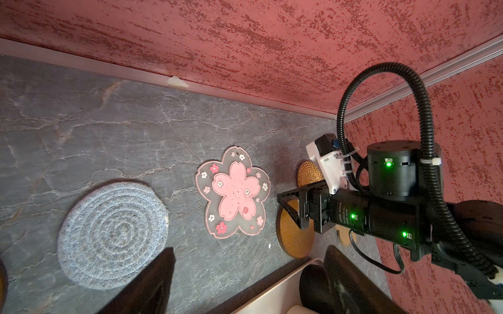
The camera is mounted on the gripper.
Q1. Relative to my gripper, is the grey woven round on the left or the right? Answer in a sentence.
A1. To reach the grey woven round, the hand has to go left.

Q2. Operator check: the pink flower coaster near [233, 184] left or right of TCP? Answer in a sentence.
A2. To bring the tool in line with the pink flower coaster, nudge it left.

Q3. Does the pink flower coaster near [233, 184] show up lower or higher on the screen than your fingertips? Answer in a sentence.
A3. The pink flower coaster near [233, 184] is higher in the photo.

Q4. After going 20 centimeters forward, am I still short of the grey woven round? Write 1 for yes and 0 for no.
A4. 0

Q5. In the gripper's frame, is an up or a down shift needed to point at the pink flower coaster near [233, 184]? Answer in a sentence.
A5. In gripper coordinates, the vertical direction toward the pink flower coaster near [233, 184] is down.

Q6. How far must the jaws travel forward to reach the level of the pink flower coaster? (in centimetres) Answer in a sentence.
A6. Projected onto the approach axis, the distance from the fingertips to the pink flower coaster comes to 20 centimeters.

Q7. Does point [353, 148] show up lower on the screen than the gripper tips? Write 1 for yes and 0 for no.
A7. 0.

